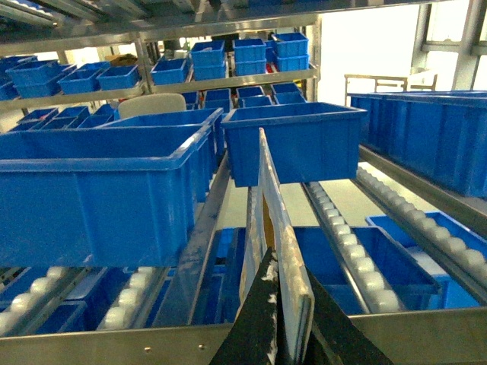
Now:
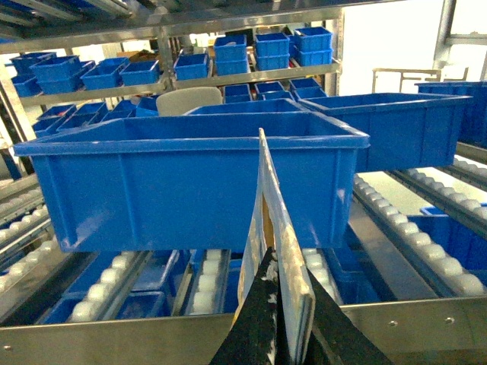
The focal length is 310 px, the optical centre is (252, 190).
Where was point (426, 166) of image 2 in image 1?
[332, 181]
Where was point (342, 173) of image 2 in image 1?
[152, 196]
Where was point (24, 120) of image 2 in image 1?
out of view
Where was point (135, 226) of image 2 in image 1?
out of view
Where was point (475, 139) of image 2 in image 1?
[387, 154]
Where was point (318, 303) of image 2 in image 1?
on the gripper
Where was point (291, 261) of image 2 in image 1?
on the gripper
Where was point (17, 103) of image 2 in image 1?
out of view
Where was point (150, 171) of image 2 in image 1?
out of view
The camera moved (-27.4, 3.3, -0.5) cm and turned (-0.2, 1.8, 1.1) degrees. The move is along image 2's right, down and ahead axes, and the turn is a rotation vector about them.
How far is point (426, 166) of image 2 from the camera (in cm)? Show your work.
Same point in image 1: (332, 181)
Lens distortion: small
With the camera's turn undone = (332, 181) rotated by (0.2, -1.8, -1.1) degrees = (322, 179)
Disparity in x = 322 − 426 = -104 px
Pixels from centre = 322 − 252 = 70 px
Depth = (focal length × move right − pixels from centre × move ahead) / disparity = (310 × (-27.4) − 70 × (-0.5)) / (-104) = (-8494 − (-35)) / (-104) = -8459 / (-104) = 81.3 cm
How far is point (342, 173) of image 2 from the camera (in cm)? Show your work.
Same point in image 1: (152, 196)
Lens distortion: small
With the camera's turn undone = (152, 196) rotated by (0.2, -1.8, -1.1) degrees = (141, 197)
Disparity in x = 141 − 342 = -201 px
Pixels from centre = 141 − 252 = -111 px
Depth = (focal length × move right − pixels from centre × move ahead) / disparity = (310 × (-27.4) − (-111) × (-0.5)) / (-201) = (-8494 − 55.5) / (-201) = -8549.5 / (-201) = 42.5 cm
